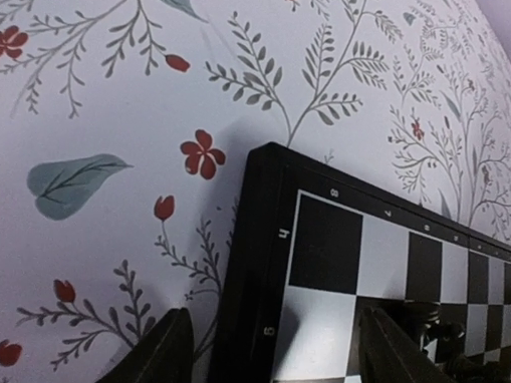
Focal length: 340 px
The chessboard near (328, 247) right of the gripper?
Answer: Yep.
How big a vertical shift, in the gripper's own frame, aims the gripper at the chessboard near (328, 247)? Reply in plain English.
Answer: Around 0.5 cm up, I think.
